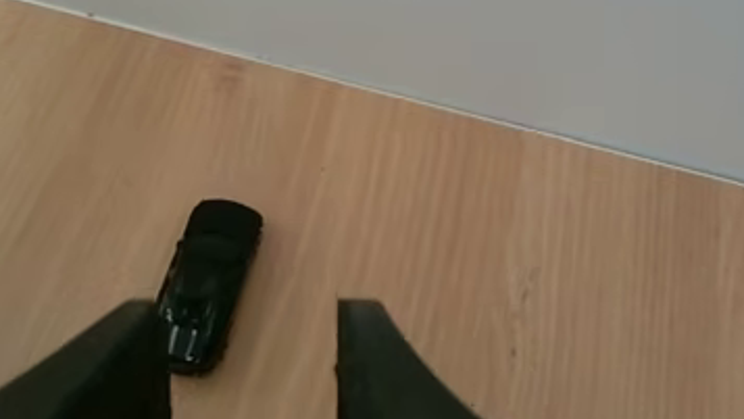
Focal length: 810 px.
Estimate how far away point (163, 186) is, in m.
0.33
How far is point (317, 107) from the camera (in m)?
0.35
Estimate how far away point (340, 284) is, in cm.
30.5
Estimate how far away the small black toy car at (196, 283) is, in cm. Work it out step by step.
Actual size ≈ 2.7 cm
Edge pixels: (167, 274), (238, 297)
Size in pixels = √((238 - 167)² + (297 - 274)²) = 75 px
Depth = focal length · actual size / size in pixels = 810 · 2.7 / 75 = 29.2 cm
